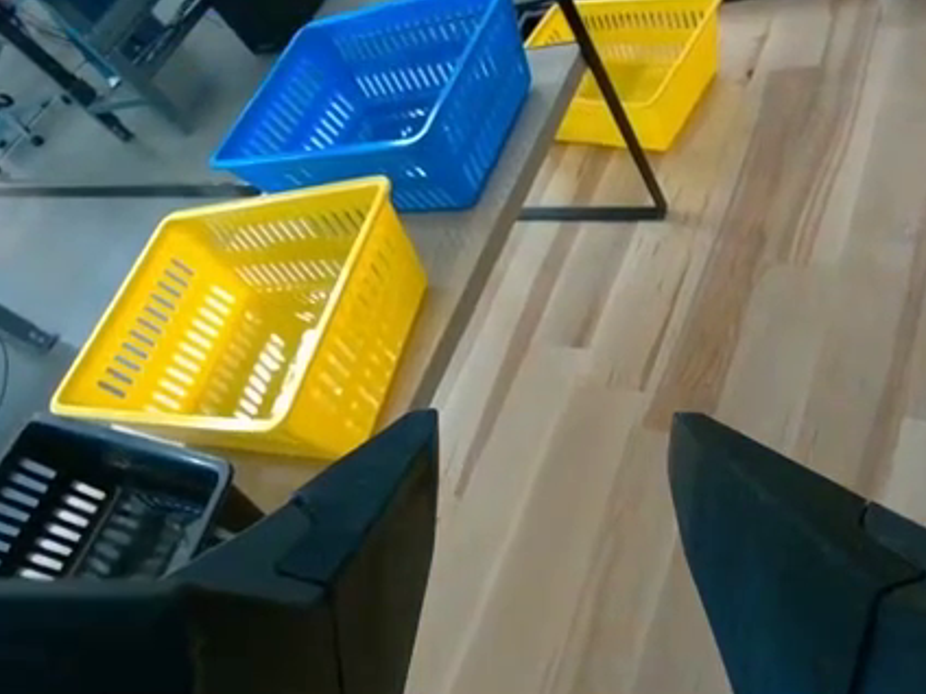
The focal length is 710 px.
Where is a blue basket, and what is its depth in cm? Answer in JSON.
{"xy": [389, 99], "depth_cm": 41.7}
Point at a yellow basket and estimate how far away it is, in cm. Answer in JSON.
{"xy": [247, 339], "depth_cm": 39.0}
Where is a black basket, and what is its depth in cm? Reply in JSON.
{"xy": [97, 500], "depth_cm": 34.3}
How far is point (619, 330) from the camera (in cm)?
45.5
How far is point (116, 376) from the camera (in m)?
0.337
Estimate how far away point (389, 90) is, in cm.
41.4
